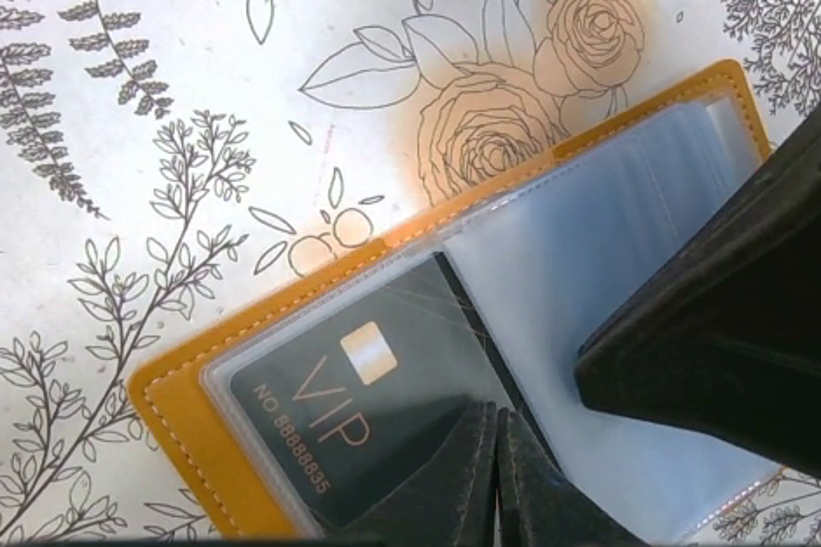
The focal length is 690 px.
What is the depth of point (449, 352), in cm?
14.8
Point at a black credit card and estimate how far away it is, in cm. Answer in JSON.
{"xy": [355, 397], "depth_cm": 14.3}
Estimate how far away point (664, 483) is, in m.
0.163
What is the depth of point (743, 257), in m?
0.103
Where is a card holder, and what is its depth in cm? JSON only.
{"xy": [538, 252], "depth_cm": 15.3}
